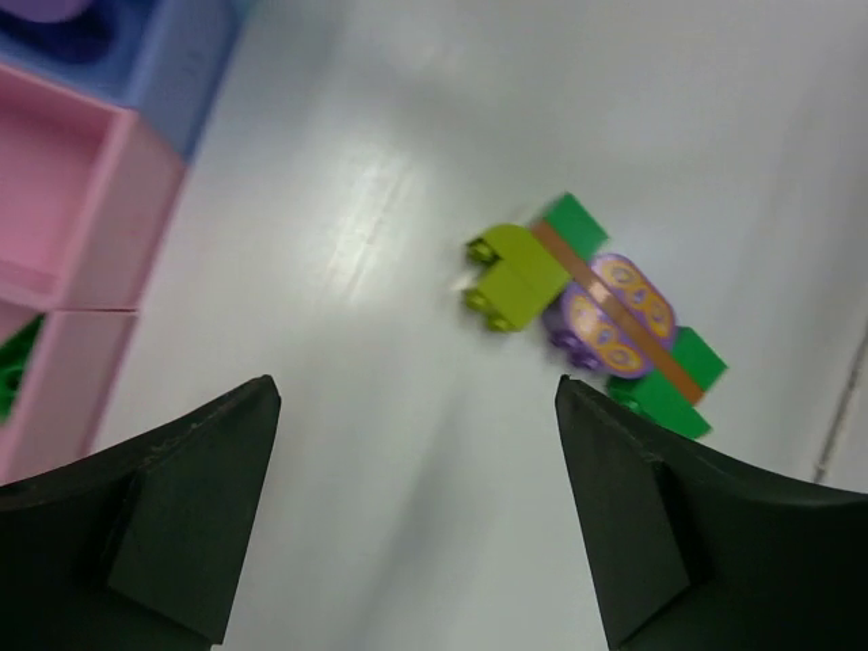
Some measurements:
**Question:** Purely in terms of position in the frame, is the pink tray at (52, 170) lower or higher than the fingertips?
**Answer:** Higher.

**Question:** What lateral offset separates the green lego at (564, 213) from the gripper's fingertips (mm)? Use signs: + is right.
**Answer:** 69

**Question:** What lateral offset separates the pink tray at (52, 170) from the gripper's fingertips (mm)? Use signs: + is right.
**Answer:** -171

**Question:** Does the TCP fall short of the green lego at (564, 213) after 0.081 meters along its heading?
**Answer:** Yes.

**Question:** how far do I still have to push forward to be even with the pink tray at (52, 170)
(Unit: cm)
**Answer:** 13.1

